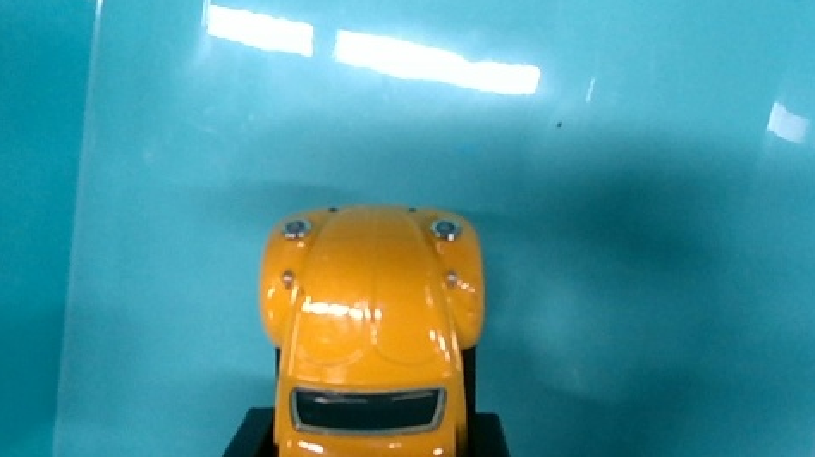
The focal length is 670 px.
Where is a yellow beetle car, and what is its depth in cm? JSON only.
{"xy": [372, 291], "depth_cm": 13.5}
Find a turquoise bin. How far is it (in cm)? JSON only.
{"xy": [643, 36], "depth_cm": 17.5}
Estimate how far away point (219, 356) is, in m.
0.199
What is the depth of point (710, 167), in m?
0.177
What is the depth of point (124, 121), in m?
0.192
